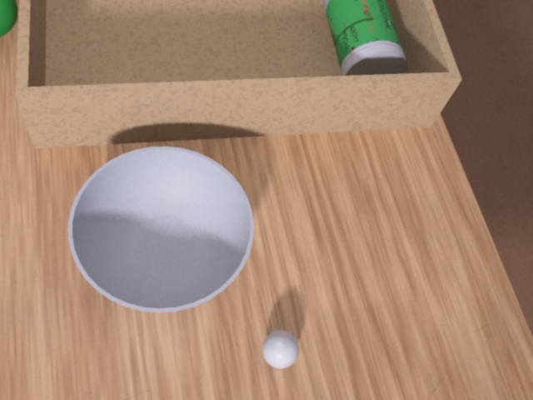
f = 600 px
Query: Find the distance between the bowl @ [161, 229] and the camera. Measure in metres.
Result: Around 0.51 m.
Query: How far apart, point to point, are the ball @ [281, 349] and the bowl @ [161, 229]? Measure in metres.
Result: ~0.15 m
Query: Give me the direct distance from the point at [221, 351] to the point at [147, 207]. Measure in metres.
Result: It's about 0.14 m.
